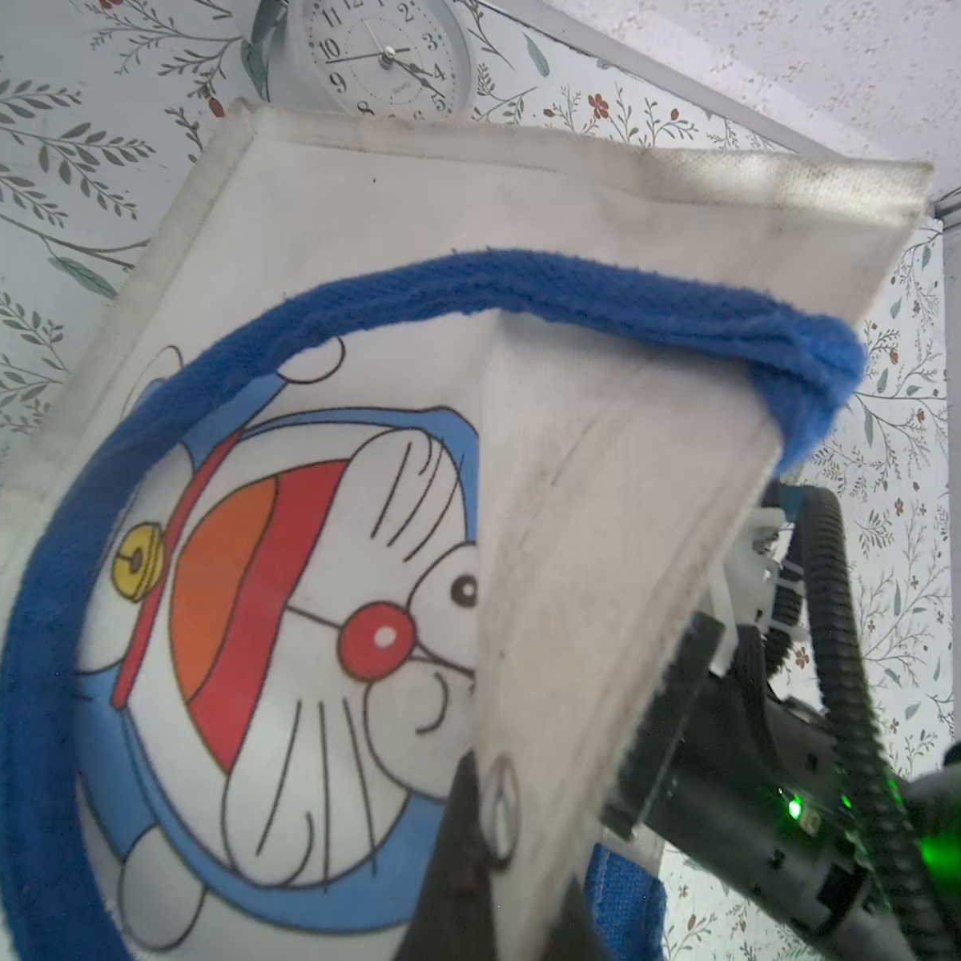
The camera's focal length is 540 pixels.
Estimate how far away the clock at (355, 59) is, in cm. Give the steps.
Physical span ≈ 10.8 cm
Edges: (270, 59), (470, 59)
Span in pixels = 470 - 270 = 200 px
Distance from the camera = focal length * physical span / span in pixels = 540 * 10.8 / 200 = 29.2 cm
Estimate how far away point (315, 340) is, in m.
0.156
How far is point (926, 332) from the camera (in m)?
0.598
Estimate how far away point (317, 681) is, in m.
0.126
